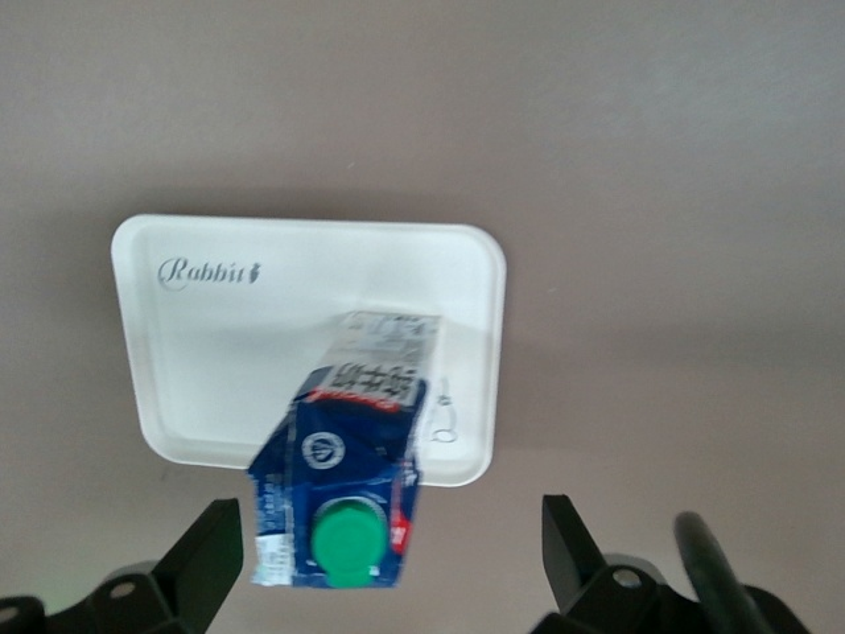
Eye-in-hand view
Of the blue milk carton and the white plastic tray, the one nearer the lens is the blue milk carton.
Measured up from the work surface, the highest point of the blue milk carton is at 8.3 in.
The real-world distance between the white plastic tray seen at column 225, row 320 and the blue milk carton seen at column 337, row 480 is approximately 9.6 in.
